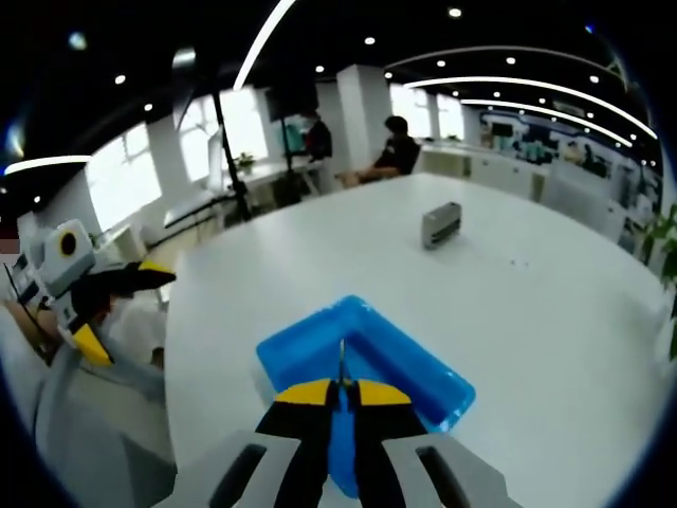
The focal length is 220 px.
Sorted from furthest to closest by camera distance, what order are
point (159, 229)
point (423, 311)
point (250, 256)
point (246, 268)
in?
point (159, 229), point (250, 256), point (246, 268), point (423, 311)

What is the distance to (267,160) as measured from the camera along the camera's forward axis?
358.0 centimetres

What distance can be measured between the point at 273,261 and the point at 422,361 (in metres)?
0.358

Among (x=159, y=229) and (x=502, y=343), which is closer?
(x=502, y=343)

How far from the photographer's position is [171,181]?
2.804 metres

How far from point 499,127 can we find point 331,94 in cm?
361.2

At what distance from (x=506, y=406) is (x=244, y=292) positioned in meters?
0.415

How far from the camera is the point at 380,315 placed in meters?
0.215

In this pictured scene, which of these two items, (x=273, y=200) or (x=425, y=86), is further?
(x=425, y=86)

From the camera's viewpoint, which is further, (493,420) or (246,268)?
(246,268)

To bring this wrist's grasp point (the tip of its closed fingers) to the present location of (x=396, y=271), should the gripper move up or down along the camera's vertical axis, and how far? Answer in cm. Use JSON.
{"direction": "up", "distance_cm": 6.0}

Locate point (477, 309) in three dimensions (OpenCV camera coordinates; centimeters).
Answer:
(18.7, 5.4, 26.6)

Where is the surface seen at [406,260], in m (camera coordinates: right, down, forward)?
(0.115, -0.017, 0.387)

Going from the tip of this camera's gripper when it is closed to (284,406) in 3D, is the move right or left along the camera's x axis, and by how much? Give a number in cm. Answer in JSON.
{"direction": "left", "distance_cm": 2.6}

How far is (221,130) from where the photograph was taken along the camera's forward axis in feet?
1.950

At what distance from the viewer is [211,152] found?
725mm

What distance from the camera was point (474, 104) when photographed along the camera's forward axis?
4268 millimetres

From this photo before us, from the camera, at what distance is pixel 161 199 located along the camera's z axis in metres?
2.813

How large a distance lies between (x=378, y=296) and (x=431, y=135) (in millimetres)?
6031

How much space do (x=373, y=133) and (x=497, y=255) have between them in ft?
12.085

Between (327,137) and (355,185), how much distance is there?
72.9 centimetres

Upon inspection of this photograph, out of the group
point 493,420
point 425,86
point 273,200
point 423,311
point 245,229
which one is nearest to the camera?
point 493,420

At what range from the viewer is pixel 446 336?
0.795ft

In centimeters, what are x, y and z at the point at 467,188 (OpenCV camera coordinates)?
(50.5, -33.1, 76.1)

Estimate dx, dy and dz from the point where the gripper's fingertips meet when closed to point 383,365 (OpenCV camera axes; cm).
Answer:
(4.0, 3.8, 9.4)

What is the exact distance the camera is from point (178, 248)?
272.4 centimetres

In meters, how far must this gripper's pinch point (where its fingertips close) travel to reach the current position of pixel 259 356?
0.107
